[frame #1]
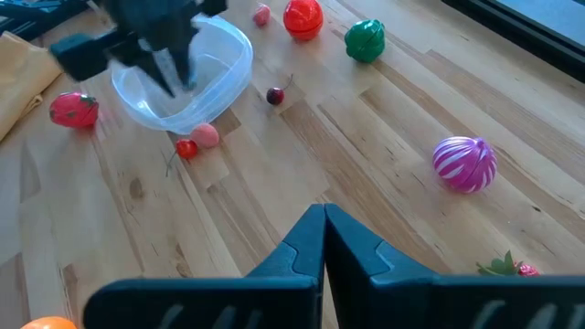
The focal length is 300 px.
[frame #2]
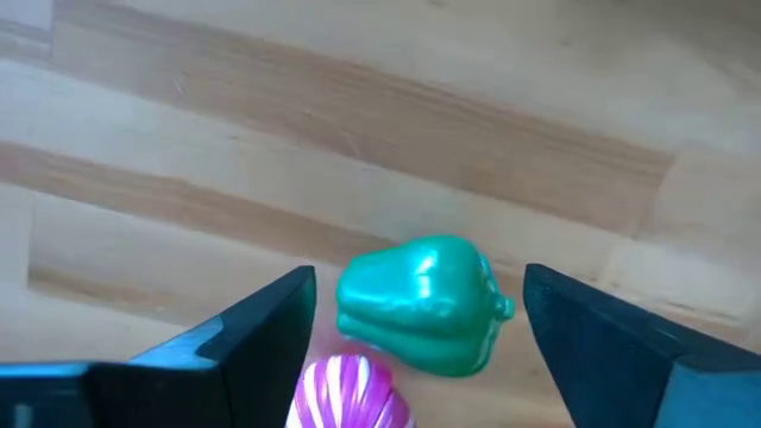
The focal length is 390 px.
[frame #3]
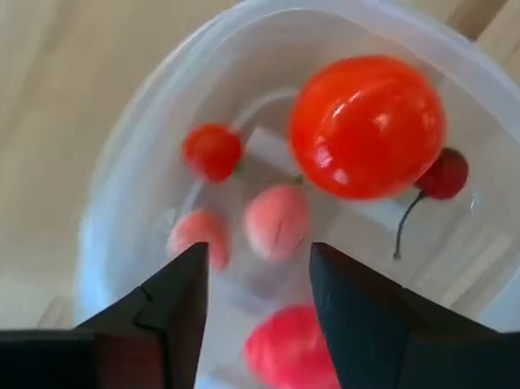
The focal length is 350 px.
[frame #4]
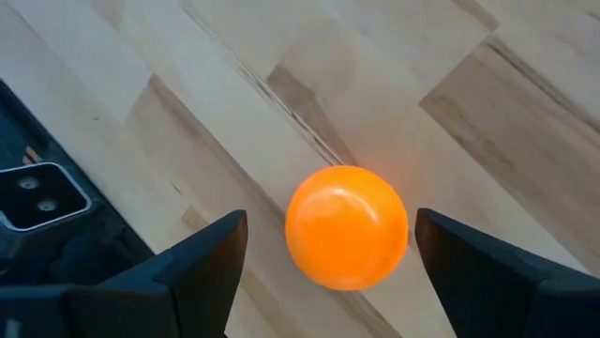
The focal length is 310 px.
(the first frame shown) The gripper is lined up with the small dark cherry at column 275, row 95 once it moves 37 mm left and 6 mm up.
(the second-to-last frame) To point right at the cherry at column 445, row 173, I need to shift 76 mm right and 16 mm up.
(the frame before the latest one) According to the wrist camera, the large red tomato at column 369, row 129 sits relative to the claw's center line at 38 mm up.
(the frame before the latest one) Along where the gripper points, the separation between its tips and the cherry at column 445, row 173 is 41 mm.
